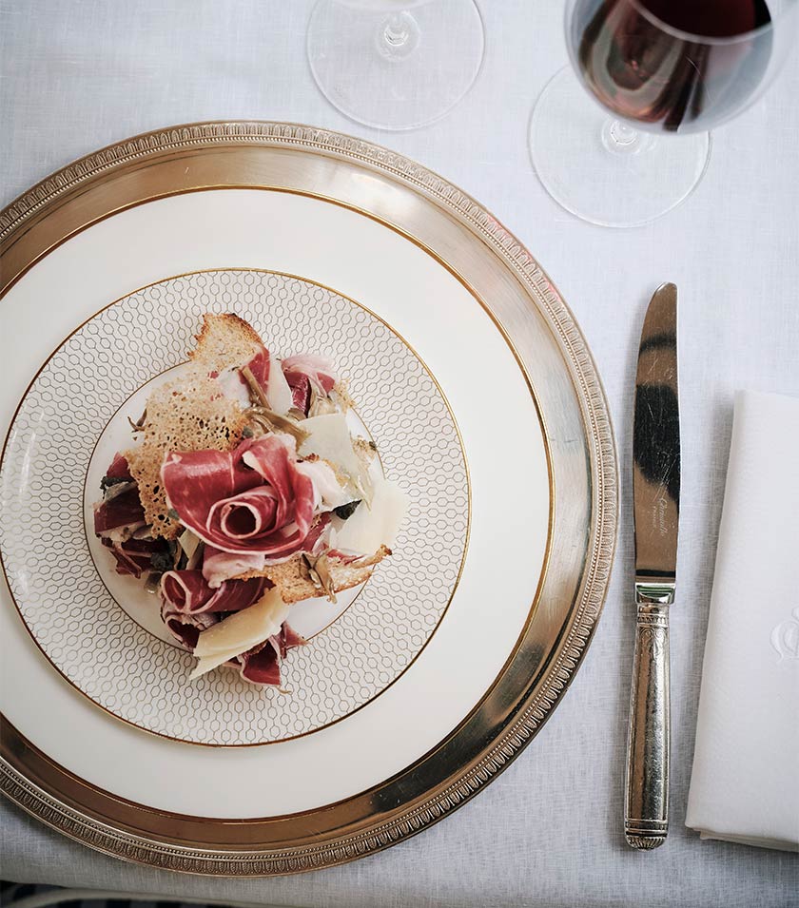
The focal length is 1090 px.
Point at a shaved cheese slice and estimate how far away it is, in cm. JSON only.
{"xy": [243, 627], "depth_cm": 44.9}
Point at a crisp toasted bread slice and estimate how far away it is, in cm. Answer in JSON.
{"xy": [191, 413], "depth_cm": 42.5}
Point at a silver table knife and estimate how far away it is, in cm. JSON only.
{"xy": [654, 572], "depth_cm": 50.8}
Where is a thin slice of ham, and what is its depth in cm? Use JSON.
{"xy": [243, 496], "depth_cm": 39.6}
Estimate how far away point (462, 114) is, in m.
0.538
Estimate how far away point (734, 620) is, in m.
0.512
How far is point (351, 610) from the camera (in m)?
0.500
